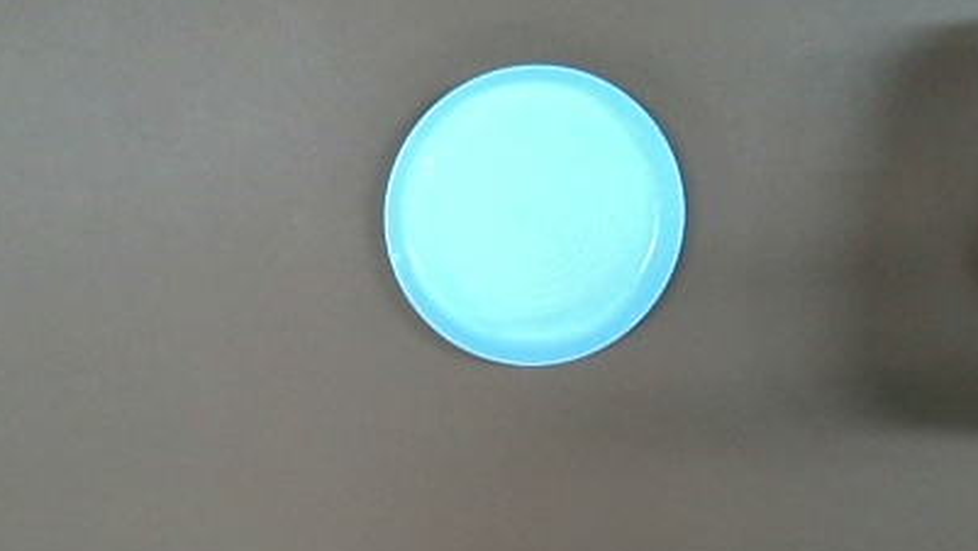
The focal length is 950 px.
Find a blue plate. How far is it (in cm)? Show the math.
Pixel: (537, 193)
Opposite edges: (386, 215), (684, 215)
Size in pixels = 684 - 386 = 298 px
Physical size ≈ 18.4 cm
Depth = focal length * physical size / size in pixels = 950 * 18.4 / 298 = 58.7 cm
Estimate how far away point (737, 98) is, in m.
0.584
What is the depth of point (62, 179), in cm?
61.3
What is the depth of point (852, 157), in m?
0.588
